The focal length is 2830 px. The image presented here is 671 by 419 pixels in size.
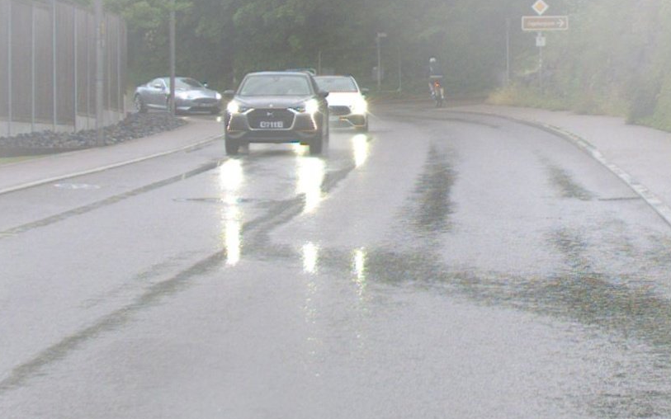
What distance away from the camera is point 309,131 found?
52089 mm

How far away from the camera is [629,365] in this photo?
14806 millimetres

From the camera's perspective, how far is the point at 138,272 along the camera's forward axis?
2111 cm

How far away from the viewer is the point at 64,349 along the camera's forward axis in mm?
15253

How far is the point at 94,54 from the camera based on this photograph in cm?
6246

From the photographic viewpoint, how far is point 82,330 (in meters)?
16.5

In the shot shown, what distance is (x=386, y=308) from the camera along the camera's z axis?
1852 cm

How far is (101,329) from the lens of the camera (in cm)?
1660
